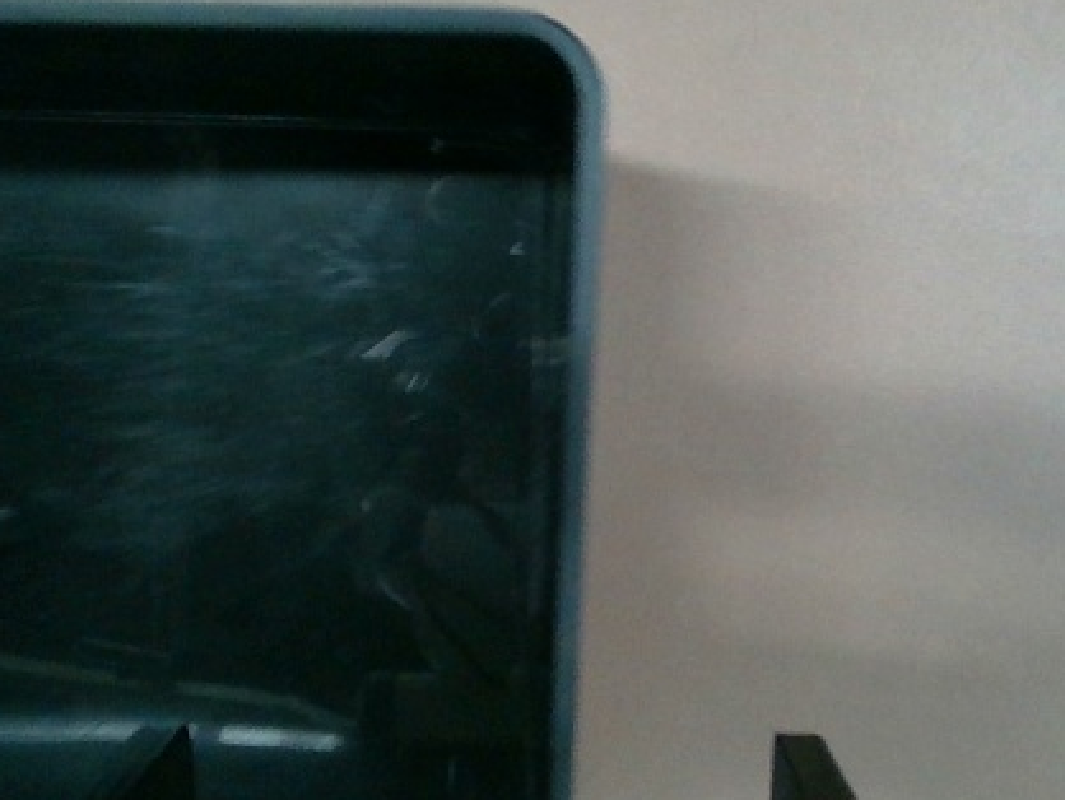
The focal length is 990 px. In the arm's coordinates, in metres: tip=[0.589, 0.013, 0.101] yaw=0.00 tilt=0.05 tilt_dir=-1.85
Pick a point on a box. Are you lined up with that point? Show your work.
Box: pixel (161, 329)
Going straight down, the gripper lands at: (519, 547)
Gap right in the image ≈ -0.095 m
Gap up in the image ≈ 0.062 m
Image right, in the arm's axes = (cos(yaw), sin(yaw)) = (cos(0.00), sin(0.00)) = (1.000, 0.000)
Image up, in the arm's axes = (-sin(yaw), cos(yaw)) = (0.000, 1.000)
Move = gap right × image right + gap up × image up = -0.095 × (1.000, 0.000) + 0.062 × (0.000, 1.000) = (-0.095, 0.062) m
New position = tip + move = (0.589, 0.013) + (-0.095, 0.062) = (0.494, 0.075) m
Distance to move = √((-0.095)² + 0.062²) = 0.113 m
Lined up (within 0.02 m)? 0.113 ≥ 0.02, so no
